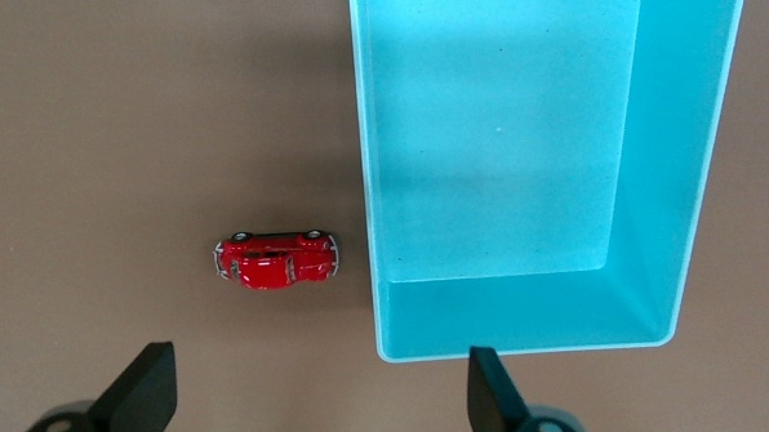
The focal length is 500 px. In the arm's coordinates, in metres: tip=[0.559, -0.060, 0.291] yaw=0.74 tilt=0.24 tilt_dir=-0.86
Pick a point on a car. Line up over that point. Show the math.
Car: pixel (266, 259)
Where the gripper would land: (345, 128)
Offset right in the picture ≈ -0.073 m
Offset up in the picture ≈ -0.112 m
Picture right, in the arm's axes = (cos(yaw), sin(yaw)) = (cos(0.74), sin(0.74)) = (0.738, 0.674)
Picture up, in the arm's axes = (-sin(yaw), cos(yaw)) = (-0.674, 0.738)
Move = offset right · picture right + offset up · picture up = -0.073 · (0.738, 0.674) + (-0.112) · (-0.674, 0.738) = (0.022, -0.132) m
Target = tip + move = (0.559, -0.060) + (0.022, -0.132) = (0.581, -0.192) m
Distance to move = √(0.022² + (-0.132)²) = 0.134 m
Lined up to begin with (within 0.02 m)? 0.134 ≥ 0.02, so no
